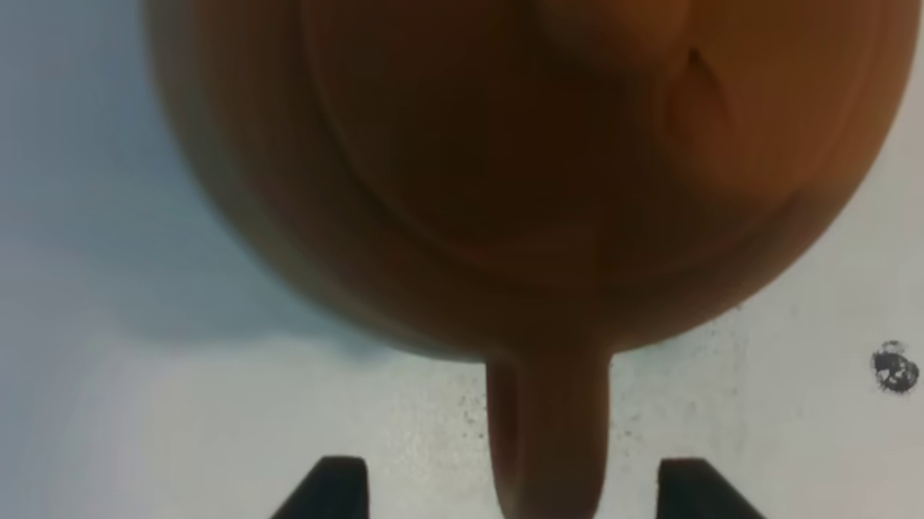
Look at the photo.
Operator: how far is the teapot near (x=521, y=115) off the gripper centerline, left or right?
Robot: 0.1 cm left
Operator: Up-down offset from the TCP line to the teapot near (x=521, y=115), per the wrist camera?
Robot: 5.4 cm up
